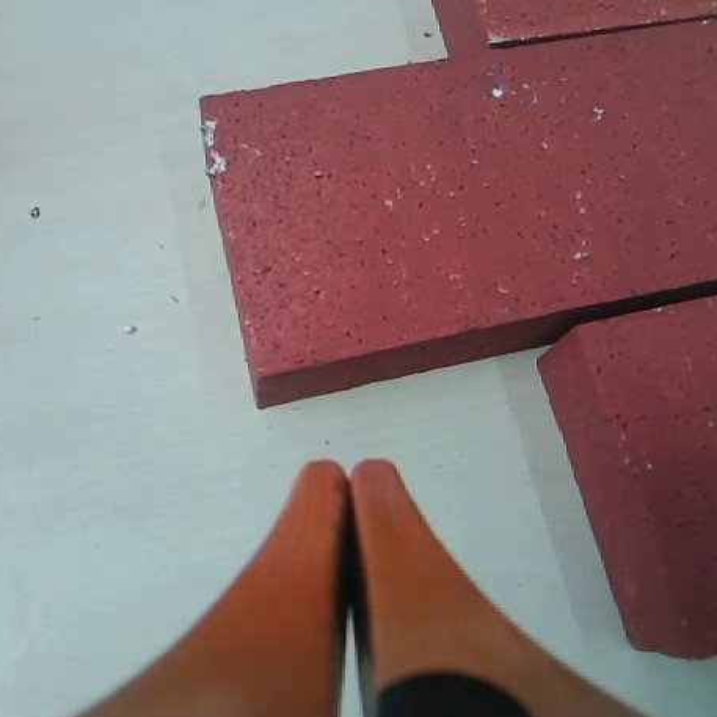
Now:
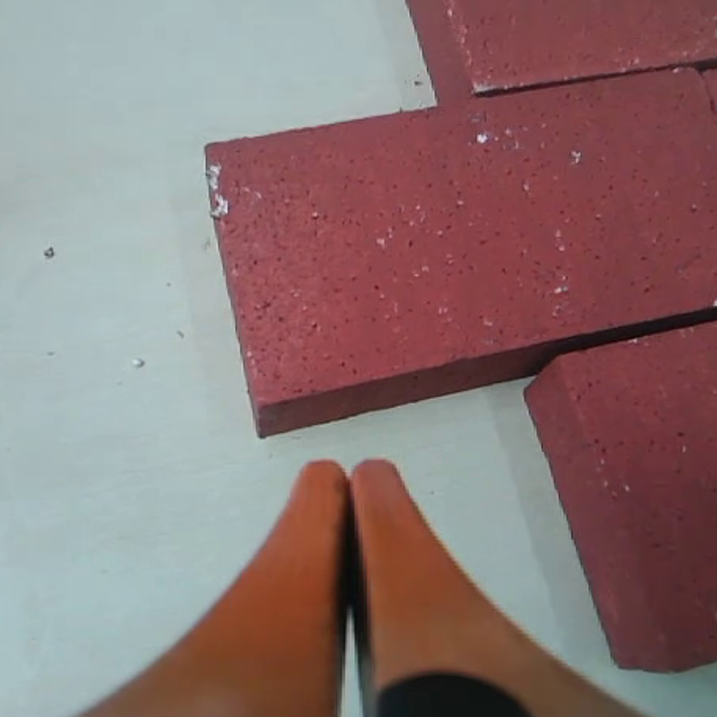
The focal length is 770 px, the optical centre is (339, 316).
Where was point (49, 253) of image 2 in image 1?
[34, 213]
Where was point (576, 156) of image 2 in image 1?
[598, 112]
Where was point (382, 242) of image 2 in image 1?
[389, 203]
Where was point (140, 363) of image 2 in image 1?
[132, 329]
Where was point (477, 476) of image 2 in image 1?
[488, 451]
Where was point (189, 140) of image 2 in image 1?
[181, 94]
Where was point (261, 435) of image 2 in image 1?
[260, 406]
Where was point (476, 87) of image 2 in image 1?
[491, 38]
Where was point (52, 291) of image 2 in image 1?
[39, 253]
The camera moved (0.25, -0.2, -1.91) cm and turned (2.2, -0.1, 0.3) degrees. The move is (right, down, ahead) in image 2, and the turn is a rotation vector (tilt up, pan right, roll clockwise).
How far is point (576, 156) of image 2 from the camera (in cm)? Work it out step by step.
In image 1: (598, 112)
Lens distortion: small
Corrected for the turn = (598, 112) rotated by (-2.2, 0.1, -0.3) degrees = (596, 142)
Parallax in x = 596 - 576 = 20 px
Pixels from centre = 596 - 339 = 257 px
Depth = (focal length * move right - pixels from centre * move ahead) / parallax = (770 * 0.25 - 257 * (-1.91)) / 20 = (192.5 - (-490.87)) / 20 = 683.37 / 20 = 34.2 cm
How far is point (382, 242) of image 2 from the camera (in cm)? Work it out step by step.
In image 1: (389, 203)
Lens distortion: small
Corrected for the turn = (389, 203) rotated by (-2.2, 0.1, -0.3) degrees = (390, 233)
Parallax in y = 233 - 242 = -9 px, too small to triangulate
Depth ≈ 31.9 cm
